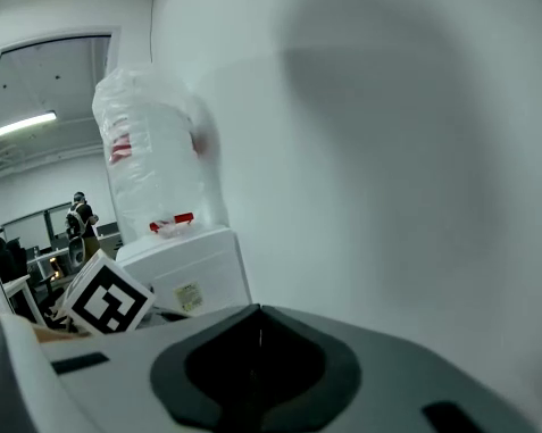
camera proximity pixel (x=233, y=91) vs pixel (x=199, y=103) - pixel (x=233, y=91)
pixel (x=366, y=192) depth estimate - 0.188 m
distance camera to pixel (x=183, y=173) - 0.362 m
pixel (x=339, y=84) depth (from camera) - 0.176 m
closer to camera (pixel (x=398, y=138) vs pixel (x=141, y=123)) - pixel (x=398, y=138)
